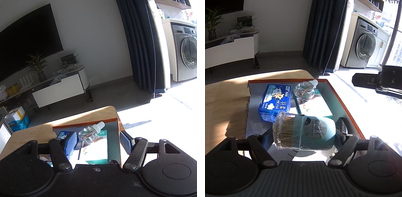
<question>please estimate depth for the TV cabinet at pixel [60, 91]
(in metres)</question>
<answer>1.16m</answer>
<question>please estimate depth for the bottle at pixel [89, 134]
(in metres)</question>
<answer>0.27m</answer>
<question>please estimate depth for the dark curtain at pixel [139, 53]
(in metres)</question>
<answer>1.11m</answer>
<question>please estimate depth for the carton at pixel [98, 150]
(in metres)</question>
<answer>0.25m</answer>
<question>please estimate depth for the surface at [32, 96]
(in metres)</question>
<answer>1.46m</answer>
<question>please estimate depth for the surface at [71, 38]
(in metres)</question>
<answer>1.31m</answer>
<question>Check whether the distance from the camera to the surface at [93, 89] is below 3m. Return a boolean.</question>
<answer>true</answer>
